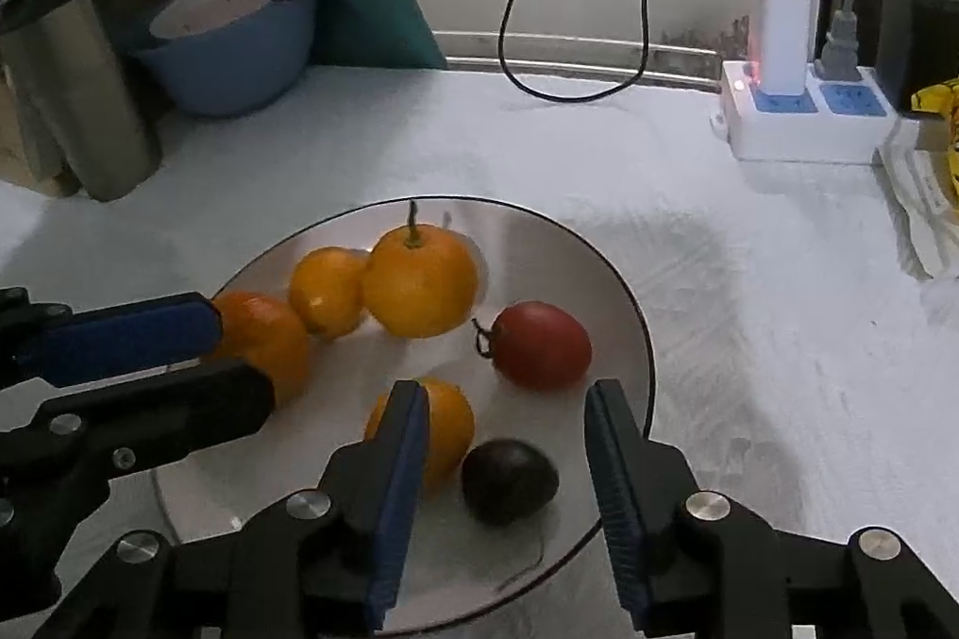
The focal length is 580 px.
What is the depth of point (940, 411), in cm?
16.4
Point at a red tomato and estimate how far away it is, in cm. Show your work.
Position in the image: (540, 344)
Opposite edges: (508, 380), (572, 315)
Span in pixels = √((572 − 508)² + (380 − 315)²) = 91 px
Physical span ≈ 3.1 cm
Depth = focal length × physical span / span in pixels = 580 × 3.1 / 91 = 19.8 cm
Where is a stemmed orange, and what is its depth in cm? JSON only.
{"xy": [420, 283], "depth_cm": 20.8}
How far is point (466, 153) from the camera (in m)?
0.330
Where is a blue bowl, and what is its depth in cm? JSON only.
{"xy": [231, 42], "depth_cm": 34.8}
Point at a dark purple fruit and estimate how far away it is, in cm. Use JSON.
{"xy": [510, 481], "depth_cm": 15.7}
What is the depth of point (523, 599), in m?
0.150
